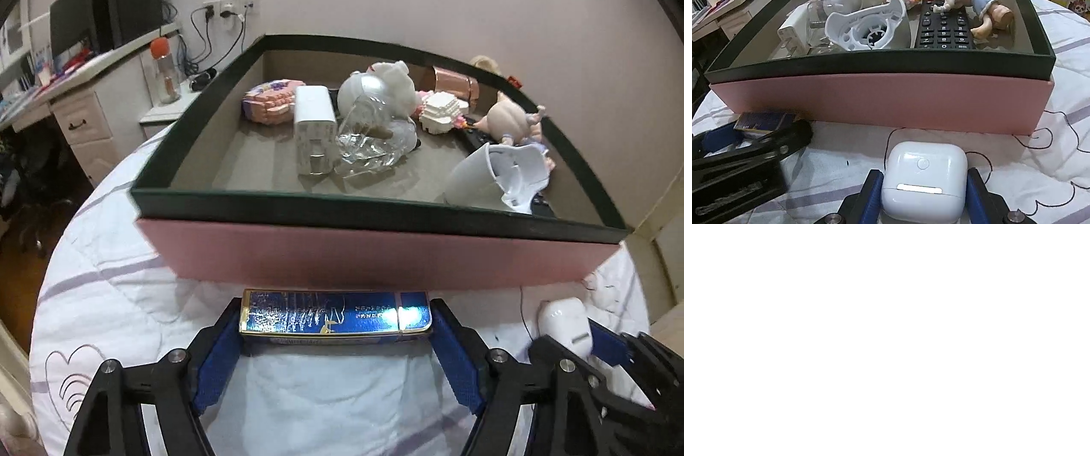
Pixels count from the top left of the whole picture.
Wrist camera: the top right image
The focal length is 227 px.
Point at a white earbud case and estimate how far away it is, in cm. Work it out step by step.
Pixel: (924, 181)
Endpoints: (883, 180), (966, 186)
Size in pixels = √((966 − 883)² + (186 − 180)²) = 83 px
Physical size ≈ 4.0 cm
Distance = focal length × physical size ÷ size in pixels = 227 × 4.0 ÷ 83 = 10.9 cm
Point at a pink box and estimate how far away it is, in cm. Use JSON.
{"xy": [882, 103], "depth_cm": 12.7}
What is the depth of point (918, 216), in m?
0.100
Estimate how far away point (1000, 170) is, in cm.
11.9
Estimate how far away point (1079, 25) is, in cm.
18.8
